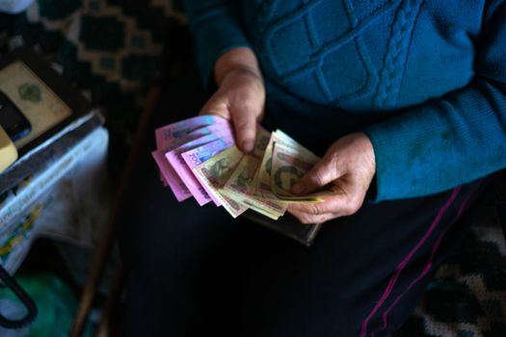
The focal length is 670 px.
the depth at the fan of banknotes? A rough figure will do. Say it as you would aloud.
sixty-four centimetres

